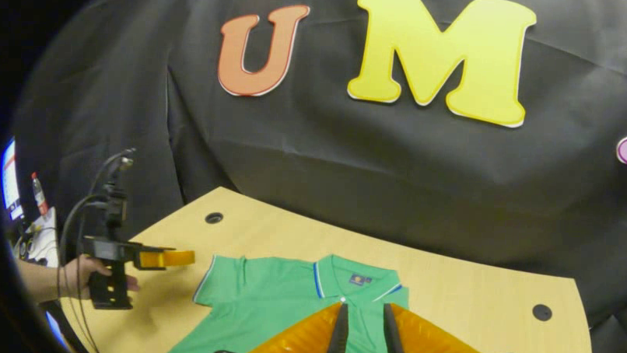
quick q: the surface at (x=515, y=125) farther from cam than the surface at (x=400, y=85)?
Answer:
no
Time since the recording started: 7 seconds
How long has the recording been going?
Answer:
It has been going for 7 seconds.
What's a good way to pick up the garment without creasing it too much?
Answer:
Grip it gently at both shoulders and lift it slowly and evenly.
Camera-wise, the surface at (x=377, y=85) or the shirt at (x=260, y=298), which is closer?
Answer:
the shirt at (x=260, y=298)
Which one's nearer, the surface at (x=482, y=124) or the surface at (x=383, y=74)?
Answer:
the surface at (x=482, y=124)
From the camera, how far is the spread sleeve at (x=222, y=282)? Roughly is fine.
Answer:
approx. 43 cm
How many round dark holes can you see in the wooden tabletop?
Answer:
There are two round dark holes in the tabletop.
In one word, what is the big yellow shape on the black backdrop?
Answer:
Letter
